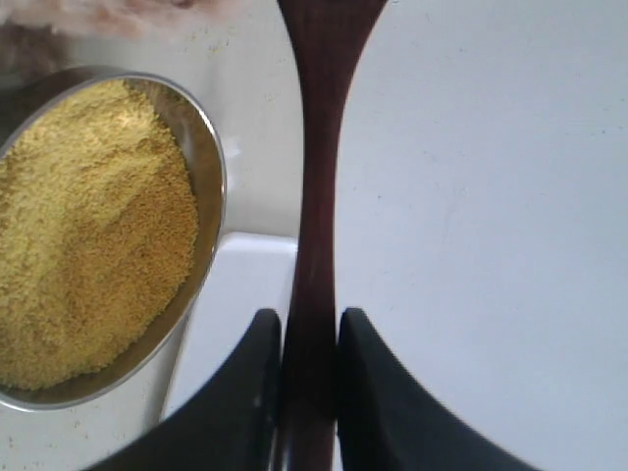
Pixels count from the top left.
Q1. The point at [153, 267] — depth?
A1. approximately 25.2 centimetres

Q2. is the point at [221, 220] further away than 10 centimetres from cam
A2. yes

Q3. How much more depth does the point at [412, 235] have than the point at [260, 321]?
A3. approximately 45.4 centimetres

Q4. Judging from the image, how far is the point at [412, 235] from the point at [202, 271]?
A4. approximately 34.3 centimetres

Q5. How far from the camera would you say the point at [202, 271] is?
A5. approximately 26.7 centimetres

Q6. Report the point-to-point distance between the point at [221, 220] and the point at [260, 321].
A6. approximately 16.4 centimetres

